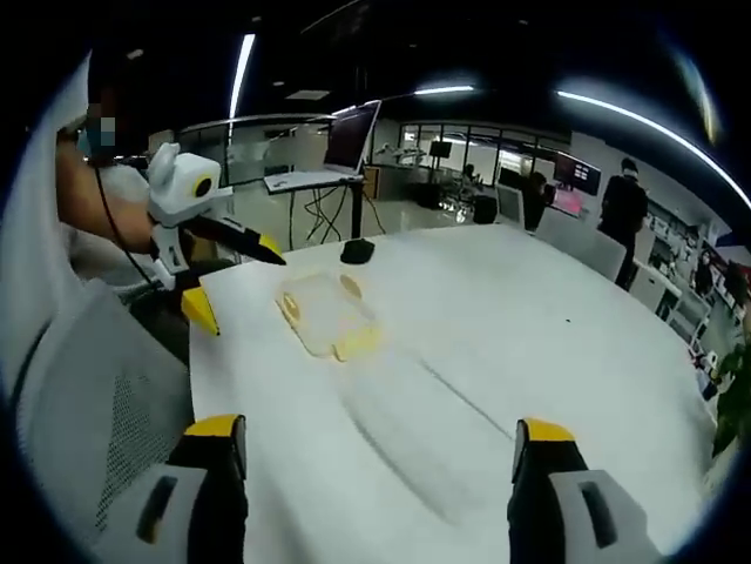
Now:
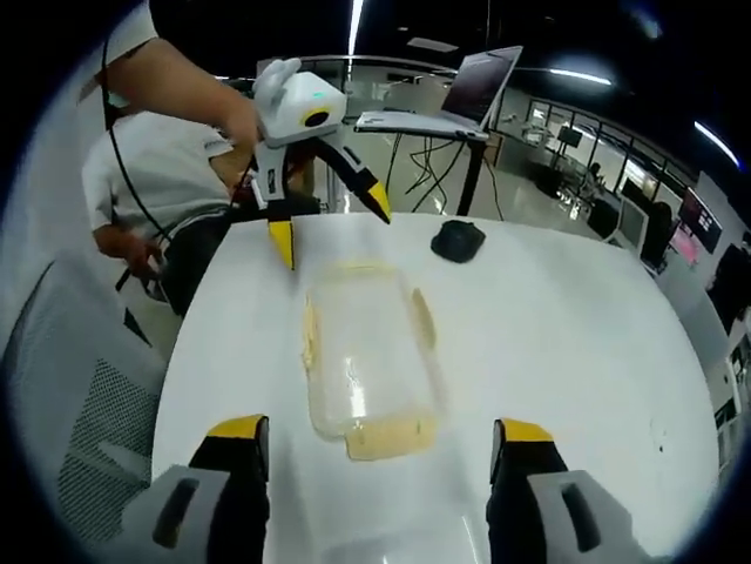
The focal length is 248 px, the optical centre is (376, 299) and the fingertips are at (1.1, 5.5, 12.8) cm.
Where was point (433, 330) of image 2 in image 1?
[358, 291]
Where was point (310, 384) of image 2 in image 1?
[298, 334]
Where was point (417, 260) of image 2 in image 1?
[334, 266]
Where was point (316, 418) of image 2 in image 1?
[309, 348]
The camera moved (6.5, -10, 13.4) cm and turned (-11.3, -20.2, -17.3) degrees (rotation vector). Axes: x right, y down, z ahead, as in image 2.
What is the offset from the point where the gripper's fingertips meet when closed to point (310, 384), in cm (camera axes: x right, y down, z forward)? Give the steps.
Match in image 1: (298, 334)
Lens distortion: small
Without the rotation = (298, 334) rotated by (11.3, 20.2, 17.3) degrees = (388, 274)
Disparity in y = 274 - 384 = -110 px
Pixels from centre = 274 - 299 = -25 px
Depth = (focal length · move down - pixels from centre · move ahead) / disparity = (248 · (-10) - (-25) · 13.4) / (-110) = (-2480 - (-335)) / (-110) = -2145 / (-110) = 19.5 cm
Right of the camera ≈ -5.6 cm
Down from the camera ≈ 7.2 cm
From the fingertips = (right, down, depth) - fingertips = (-5.6, 7.2, 19.5) - (1.1, 5.5, 12.8) = (-6.7, 1.7, 6.7) cm
Between the fingers? no
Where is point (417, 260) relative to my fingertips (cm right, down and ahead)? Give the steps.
Match in image 1: (334, 266)
Lens distortion: small
Without the rotation = (334, 266) rotated by (11.3, 20.2, 17.3) degrees = (442, 216)
Disparity in y = 216 - 260 = -44 px
Pixels from centre = 216 - 299 = -83 px
Depth = (focal length · move down - pixels from centre · move ahead) / disparity = (248 · (-10) - (-83) · 13.4) / (-44) = (-2480 - (-1112.2)) / (-44) = -1367.8 / (-44) = 31.1 cm
Right of the camera = (x - centre x) · depth / focal length = (417 - 376) · 31.1 / 248 = 5.1 cm
Down from the camera = (y - centre y) · depth / focal length = (260 - 299) · 31.1 / 248 = -4.9 cm
From the fingertips = (right, down, depth) - fingertips = (5.1, -4.9, 31.1) - (1.1, 5.5, 12.8) = (4.0, -10.4, 18.3) cm
Between the fingers? no
